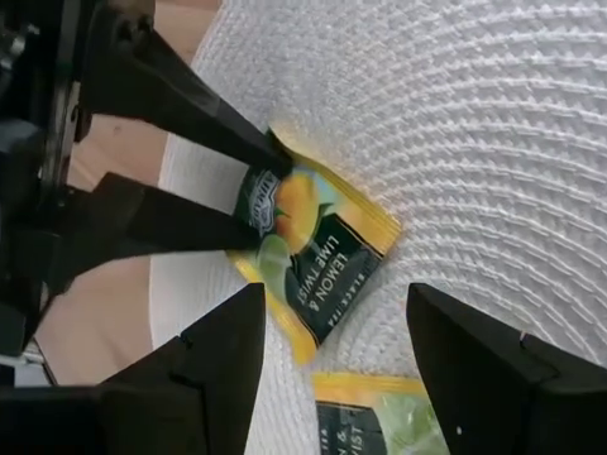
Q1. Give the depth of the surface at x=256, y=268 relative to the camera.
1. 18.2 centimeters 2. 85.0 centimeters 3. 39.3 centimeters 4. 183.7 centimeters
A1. 1.

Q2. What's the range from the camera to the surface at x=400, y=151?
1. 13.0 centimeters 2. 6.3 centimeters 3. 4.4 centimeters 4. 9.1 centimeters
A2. 1.

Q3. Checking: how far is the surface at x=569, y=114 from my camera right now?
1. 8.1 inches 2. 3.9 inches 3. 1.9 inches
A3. 2.

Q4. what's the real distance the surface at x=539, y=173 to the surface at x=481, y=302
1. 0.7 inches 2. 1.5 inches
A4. 2.

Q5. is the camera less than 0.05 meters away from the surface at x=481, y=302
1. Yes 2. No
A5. 2.

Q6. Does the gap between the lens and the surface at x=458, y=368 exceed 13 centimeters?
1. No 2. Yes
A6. 1.

